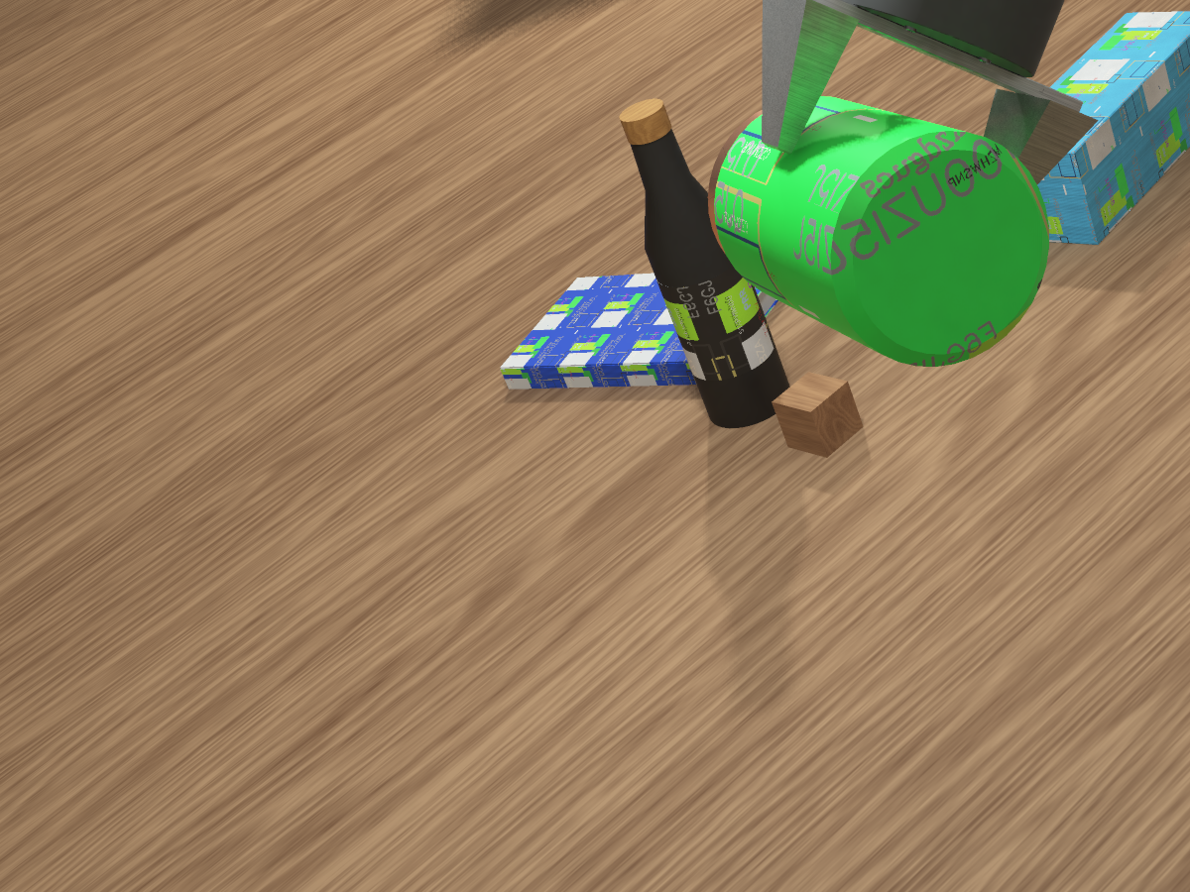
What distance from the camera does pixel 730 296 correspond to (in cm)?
142.6

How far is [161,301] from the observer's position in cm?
204.0

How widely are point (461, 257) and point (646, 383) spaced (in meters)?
0.37

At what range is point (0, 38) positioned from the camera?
3.11 metres

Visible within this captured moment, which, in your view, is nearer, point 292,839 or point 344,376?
point 292,839

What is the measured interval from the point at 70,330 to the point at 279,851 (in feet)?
3.05

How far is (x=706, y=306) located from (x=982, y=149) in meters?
0.66

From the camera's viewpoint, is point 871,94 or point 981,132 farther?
point 871,94

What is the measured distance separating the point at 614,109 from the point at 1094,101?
0.62 m

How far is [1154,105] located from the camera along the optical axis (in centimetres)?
154.3

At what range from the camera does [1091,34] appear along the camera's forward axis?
181.1cm

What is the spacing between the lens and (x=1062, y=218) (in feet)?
4.98

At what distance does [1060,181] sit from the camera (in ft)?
4.92

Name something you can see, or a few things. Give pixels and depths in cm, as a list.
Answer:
- box [1129,128]: 152.2 cm
- bottle [702,280]: 141.6 cm

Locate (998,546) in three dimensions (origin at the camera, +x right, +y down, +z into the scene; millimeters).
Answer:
(236, 59, 1260)

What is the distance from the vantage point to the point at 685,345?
4.778 feet

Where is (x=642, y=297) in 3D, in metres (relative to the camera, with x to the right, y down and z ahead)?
(0.036, -0.113, 1.647)
